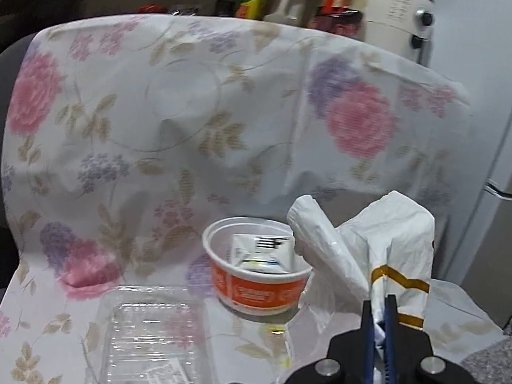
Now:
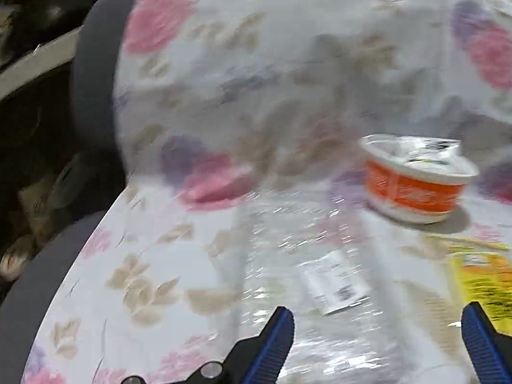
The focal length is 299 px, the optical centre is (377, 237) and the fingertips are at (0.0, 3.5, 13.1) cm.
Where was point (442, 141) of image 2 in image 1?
[276, 237]
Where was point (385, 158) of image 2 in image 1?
[218, 260]
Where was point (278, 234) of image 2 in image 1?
[134, 334]
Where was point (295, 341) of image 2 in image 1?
out of view
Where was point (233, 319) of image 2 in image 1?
out of view
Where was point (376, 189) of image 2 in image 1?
[217, 285]
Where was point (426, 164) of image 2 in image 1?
[258, 266]
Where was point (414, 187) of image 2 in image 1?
[248, 288]
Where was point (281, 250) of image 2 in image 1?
[137, 352]
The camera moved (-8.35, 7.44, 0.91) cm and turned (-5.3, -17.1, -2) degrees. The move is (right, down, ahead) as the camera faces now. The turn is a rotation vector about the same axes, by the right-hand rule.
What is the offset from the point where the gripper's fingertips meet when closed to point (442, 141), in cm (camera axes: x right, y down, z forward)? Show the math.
Match in image 1: (276, 237)
Lens distortion: too large to triangulate
Depth ≈ 30.5 cm
Right of the camera ≈ 7.0 cm
Down from the camera ≈ -10.3 cm
From the fingertips = (right, down, depth) - fingertips = (7.0, -10.3, 30.5) - (0.0, 3.5, 13.1) = (7.0, -13.8, 17.4) cm
If I closed now, would that point be between the fingertips? no
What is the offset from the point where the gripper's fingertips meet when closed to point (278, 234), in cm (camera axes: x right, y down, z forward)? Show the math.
Match in image 1: (134, 334)
Lens distortion: too large to triangulate
Depth ≈ 30.1 cm
Right of the camera ≈ -10.3 cm
Down from the camera ≈ -0.3 cm
From the fingertips = (right, down, depth) - fingertips = (-10.3, -0.3, 30.1) - (0.0, 3.5, 13.1) = (-10.3, -3.8, 17.0) cm
If I closed now, would that point be between the fingertips? no
